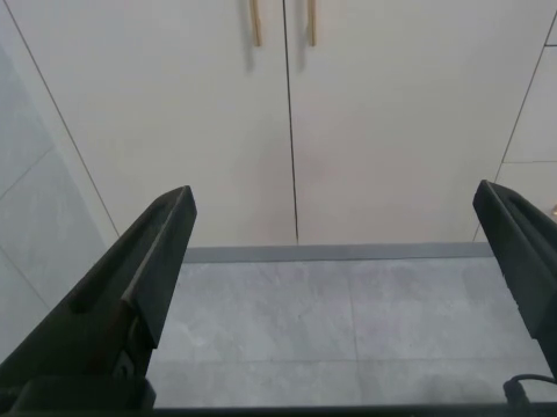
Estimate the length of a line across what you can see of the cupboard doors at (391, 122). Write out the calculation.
True span ≈ 41.8 cm
Opposite edges: (293, 122), (514, 122)
Span in pixels = 514 - 293 = 221 px
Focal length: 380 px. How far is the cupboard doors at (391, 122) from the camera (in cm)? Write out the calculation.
Depth = focal length * true span / span in pixels = 380 * 41.8 / 221 = 71.9 cm
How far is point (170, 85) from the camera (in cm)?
64.7
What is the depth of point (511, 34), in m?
0.61
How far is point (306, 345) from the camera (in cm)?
85.6
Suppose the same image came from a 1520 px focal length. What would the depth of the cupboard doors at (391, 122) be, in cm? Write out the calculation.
Depth = focal length * true span / span in pixels = 1520 * 41.8 / 221 = 287.5 cm
